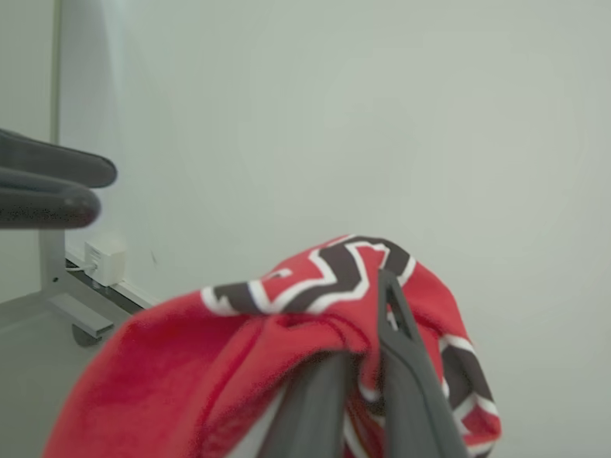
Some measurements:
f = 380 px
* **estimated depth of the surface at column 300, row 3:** 63.8 centimeters
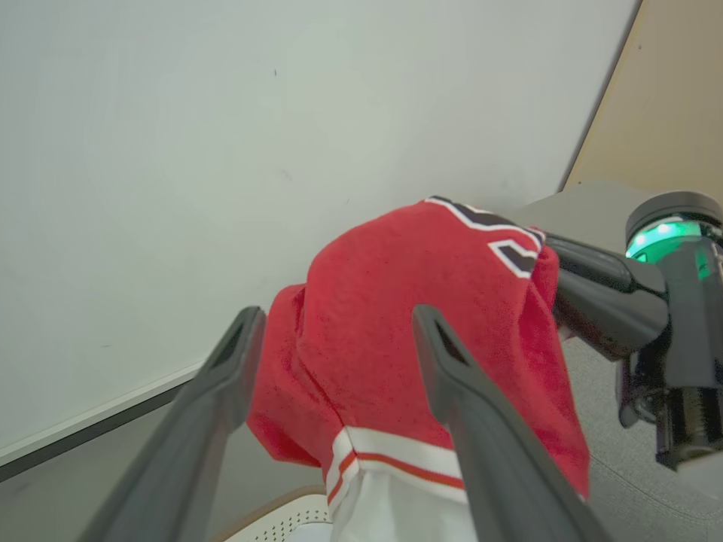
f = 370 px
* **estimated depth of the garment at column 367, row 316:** 16.1 centimeters
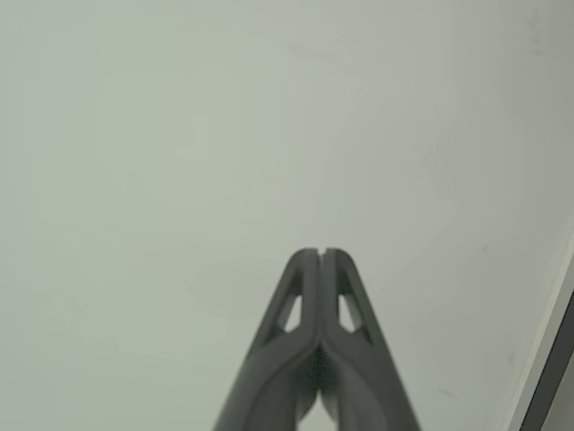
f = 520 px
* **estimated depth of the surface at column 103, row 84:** 62.9 centimeters
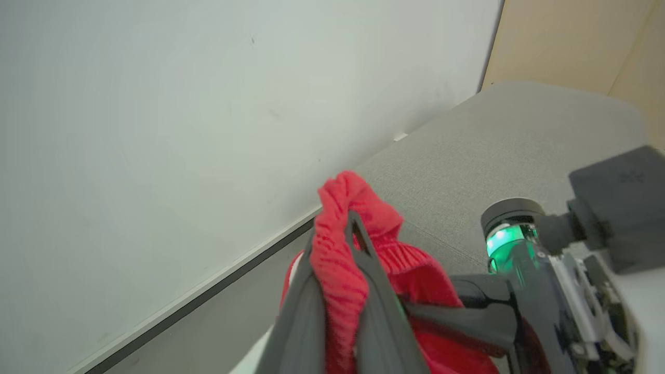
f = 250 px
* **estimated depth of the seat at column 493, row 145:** 61.3 centimeters
